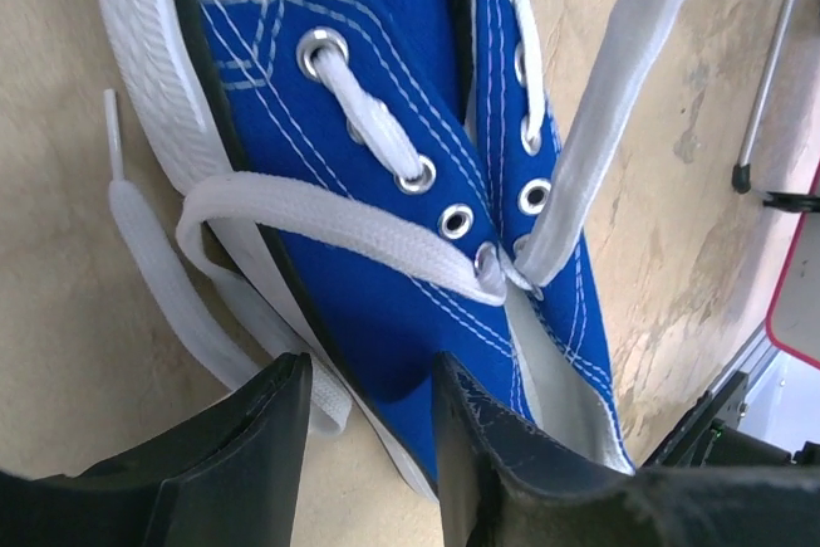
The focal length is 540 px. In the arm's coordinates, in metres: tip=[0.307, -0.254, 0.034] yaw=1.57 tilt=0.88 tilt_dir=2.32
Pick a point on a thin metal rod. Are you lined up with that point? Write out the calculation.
Thin metal rod: at (760, 110)
Going straight down, the gripper lands at: (369, 364)
Gap right in the image ≈ 0.360 m
Gap up in the image ≈ 0.073 m
Image right, in the arm's axes = (cos(yaw), sin(yaw)) = (cos(1.57), sin(1.57)) = (0.001, 1.000)
Image up, in the arm's axes = (-sin(yaw), cos(yaw)) = (-1.000, 0.001)
Move = gap right × image right + gap up × image up = 0.360 × (0.001, 1.000) + 0.073 × (-1.000, 0.001) = (-0.073, 0.360) m
Goal = tip + move = (0.307, -0.254) + (-0.073, 0.360) = (0.234, 0.106) m
Length of the move = √((-0.073)² + 0.360²) = 0.367 m
Lined up (within 0.02 m)? 0.367 ≥ 0.02, so no
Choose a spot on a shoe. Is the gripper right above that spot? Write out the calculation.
Shoe: at (298, 69)
Going straight down, the gripper lands at: (369, 364)
Gap right in the image ≈ -0.029 m
Gap up in the image ≈ 0.073 m
Image right, in the arm's axes = (cos(yaw), sin(yaw)) = (cos(1.57), sin(1.57)) = (0.001, 1.000)
Image up, in the arm's axes = (-sin(yaw), cos(yaw)) = (-1.000, 0.001)
Move = gap right × image right + gap up × image up = -0.029 × (0.001, 1.000) + 0.073 × (-1.000, 0.001) = (-0.073, -0.029) m
Goal = tip + move = (0.307, -0.254) + (-0.073, -0.029) = (0.234, -0.283) m
Length of the move = √((-0.073)² + (-0.029)²) = 0.079 m
Lined up (within 0.02 m)? 0.079 ≥ 0.02, so no
